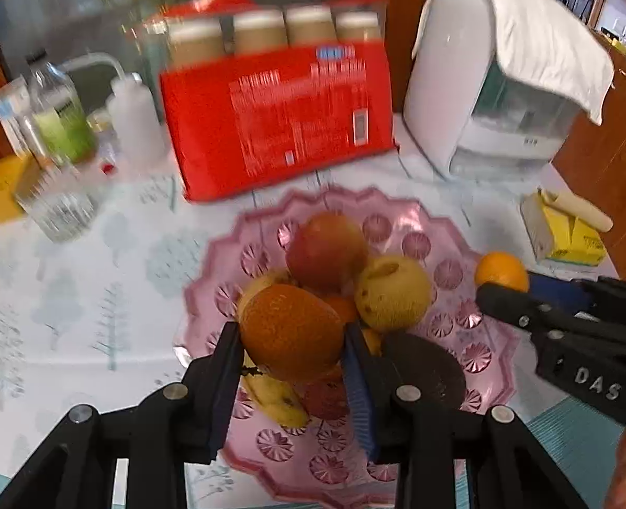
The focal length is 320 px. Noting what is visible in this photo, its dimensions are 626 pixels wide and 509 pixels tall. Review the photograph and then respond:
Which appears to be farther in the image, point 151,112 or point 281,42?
point 151,112

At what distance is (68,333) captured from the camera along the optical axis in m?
0.257

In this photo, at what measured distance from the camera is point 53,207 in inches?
11.77

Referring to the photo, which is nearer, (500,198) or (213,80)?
(213,80)

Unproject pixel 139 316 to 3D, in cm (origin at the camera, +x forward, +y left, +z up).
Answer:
(28.2, 17.1, -6.2)

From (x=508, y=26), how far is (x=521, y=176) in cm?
30.7

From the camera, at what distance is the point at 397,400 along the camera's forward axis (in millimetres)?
75

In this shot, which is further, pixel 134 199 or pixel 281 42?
pixel 134 199

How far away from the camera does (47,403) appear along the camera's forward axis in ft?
0.696

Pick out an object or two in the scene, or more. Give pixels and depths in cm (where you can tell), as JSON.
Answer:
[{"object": "banana", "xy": [277, 398], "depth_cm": 20.8}, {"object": "avocado", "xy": [429, 366], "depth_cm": 21.1}, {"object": "pink glass plate", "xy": [487, 351]}, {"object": "yellow pear", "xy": [393, 291], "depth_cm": 24.8}, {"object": "cloth", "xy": [537, 40]}, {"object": "apple", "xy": [325, 252], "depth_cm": 25.4}]

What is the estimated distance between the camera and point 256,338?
9.9 cm

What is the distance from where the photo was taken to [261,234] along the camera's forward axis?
11.19 inches

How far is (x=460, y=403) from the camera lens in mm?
206

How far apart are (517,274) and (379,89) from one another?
0.303 m

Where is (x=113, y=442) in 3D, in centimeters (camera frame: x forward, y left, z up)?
(5.9, 4.9, -4.8)

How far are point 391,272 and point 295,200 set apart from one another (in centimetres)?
10.8

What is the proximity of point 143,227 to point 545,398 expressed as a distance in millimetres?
512

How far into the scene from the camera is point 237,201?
37.3 centimetres
